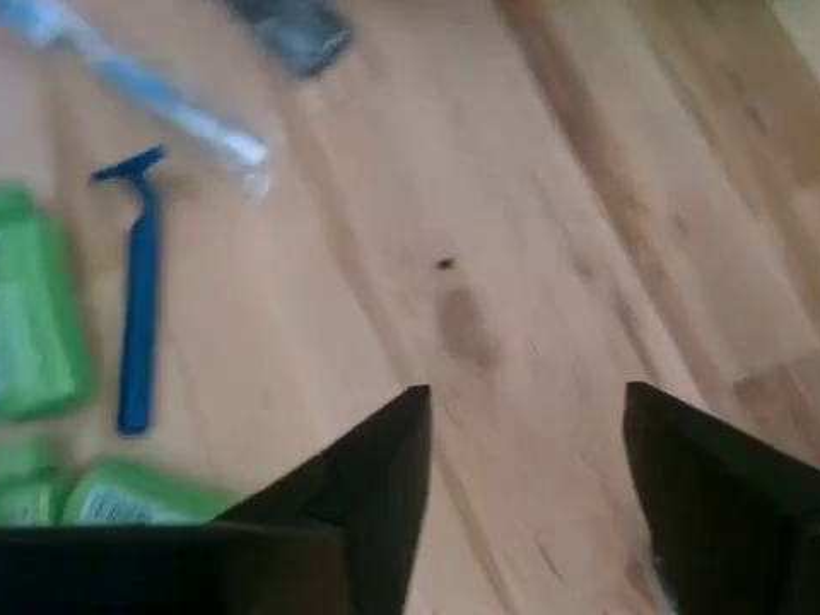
- What side-to-side motion aligns the claw with the green mini bottle at <23, 484>? Use meters. Digits only. Use signs: + is right.
= -0.181
- Is the gripper going to be short of the green mini bottle at <23, 484> even after moving 0.04 meters in the direction it points? Yes or no?
= Yes.
- In the wrist-mounted camera's picture, how far above or below the tool's aim does the green mini bottle at <23, 484> appear? Use meters. Digits only. Use signs: + is down.
= 0.077
